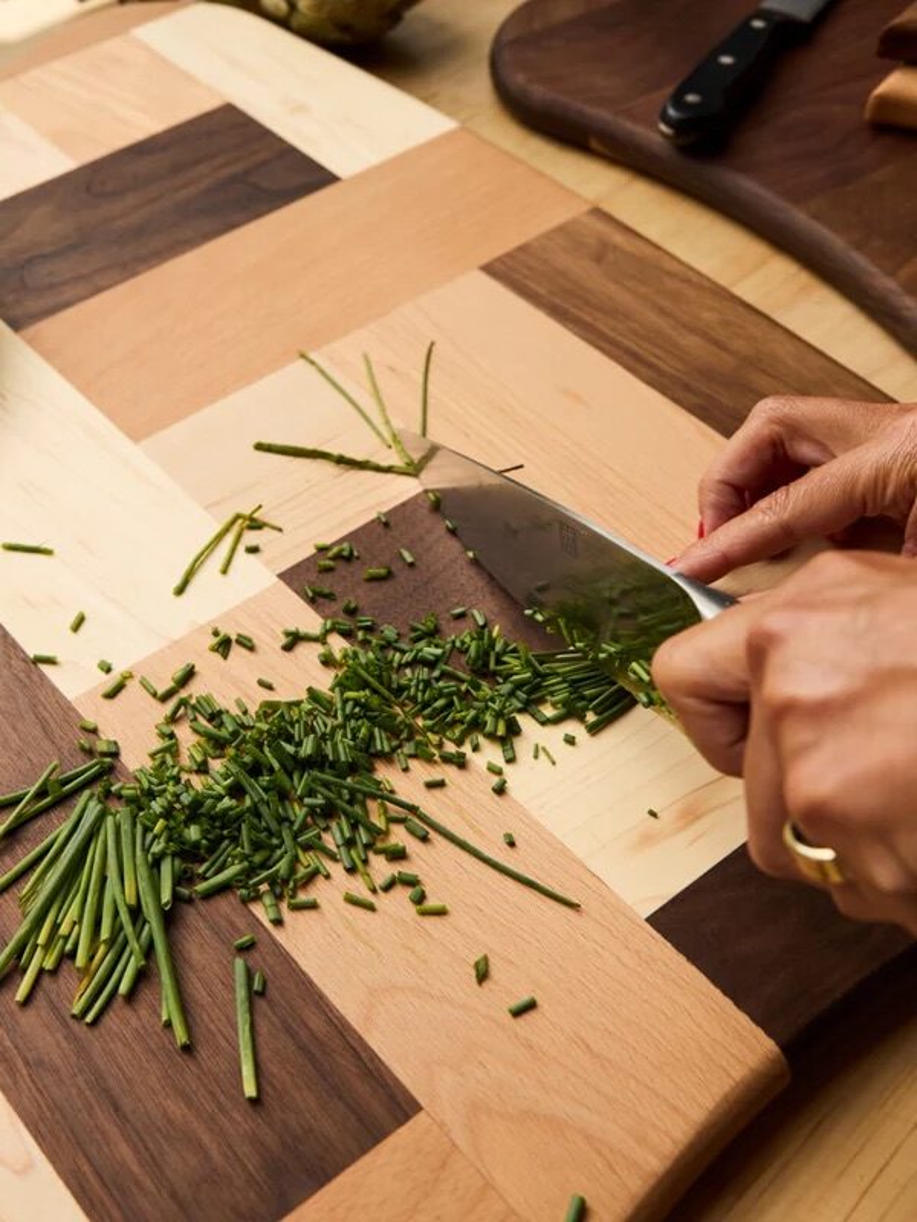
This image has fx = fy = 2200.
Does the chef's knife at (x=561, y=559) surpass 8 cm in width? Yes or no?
No
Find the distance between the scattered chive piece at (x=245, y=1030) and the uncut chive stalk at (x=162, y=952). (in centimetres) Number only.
4.7
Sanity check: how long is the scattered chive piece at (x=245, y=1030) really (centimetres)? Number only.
5.4
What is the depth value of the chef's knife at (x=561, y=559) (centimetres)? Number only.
93.5
